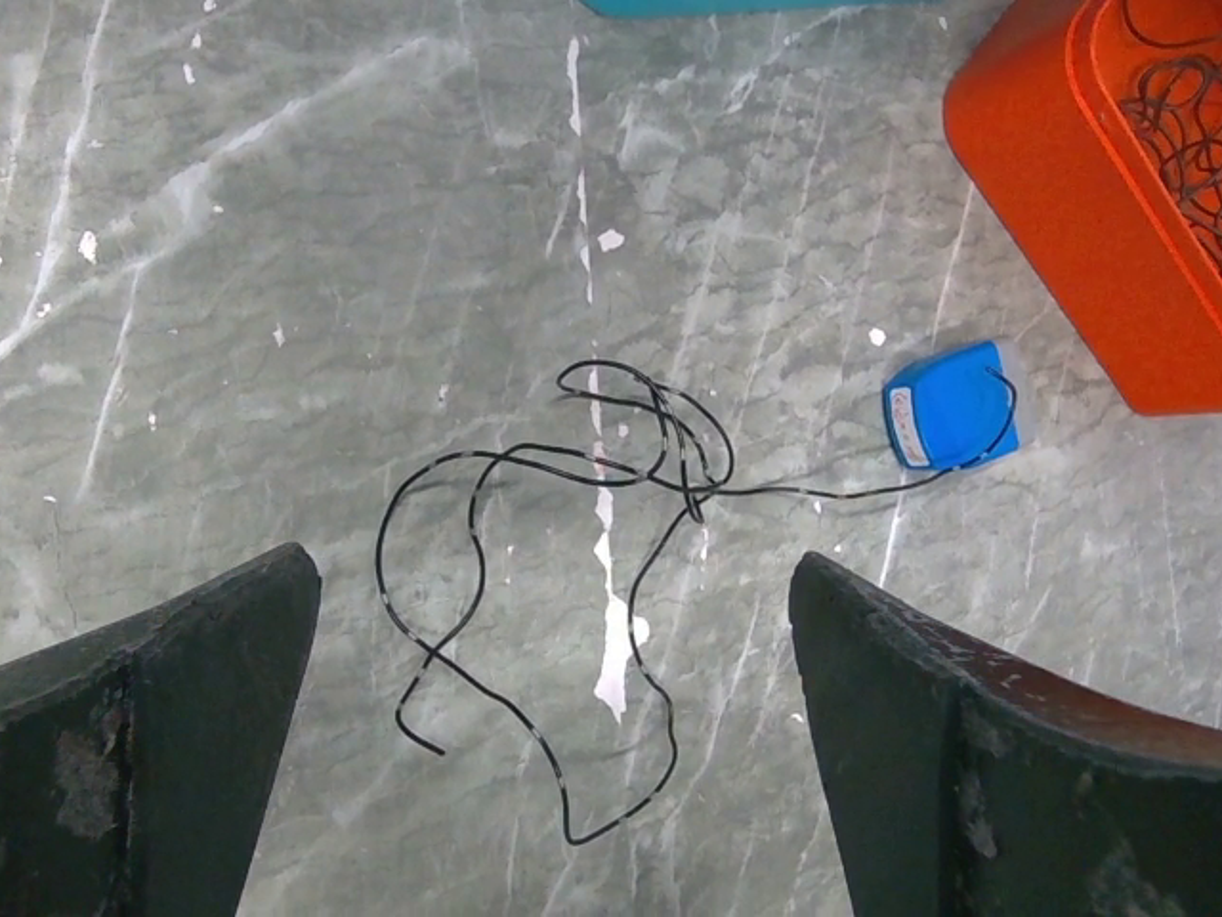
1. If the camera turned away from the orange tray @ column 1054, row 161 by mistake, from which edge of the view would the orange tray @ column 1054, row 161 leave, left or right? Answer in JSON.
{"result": "right"}
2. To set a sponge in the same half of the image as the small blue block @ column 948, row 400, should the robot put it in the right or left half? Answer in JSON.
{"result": "right"}
